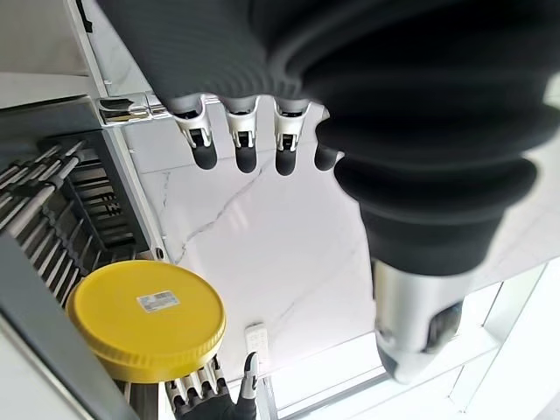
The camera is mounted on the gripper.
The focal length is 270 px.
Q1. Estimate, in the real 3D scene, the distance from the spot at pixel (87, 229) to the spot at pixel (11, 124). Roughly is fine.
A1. 0.17 meters

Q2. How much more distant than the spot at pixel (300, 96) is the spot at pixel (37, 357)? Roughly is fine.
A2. 0.08 meters

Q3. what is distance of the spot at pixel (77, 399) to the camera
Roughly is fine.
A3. 0.18 meters

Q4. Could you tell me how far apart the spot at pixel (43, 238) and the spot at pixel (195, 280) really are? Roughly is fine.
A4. 0.19 meters

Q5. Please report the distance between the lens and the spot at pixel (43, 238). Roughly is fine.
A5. 0.31 meters

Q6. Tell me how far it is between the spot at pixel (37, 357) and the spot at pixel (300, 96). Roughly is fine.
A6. 0.20 meters

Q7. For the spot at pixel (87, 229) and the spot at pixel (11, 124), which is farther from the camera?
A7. the spot at pixel (87, 229)

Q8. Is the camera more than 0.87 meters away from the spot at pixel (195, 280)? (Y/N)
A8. N

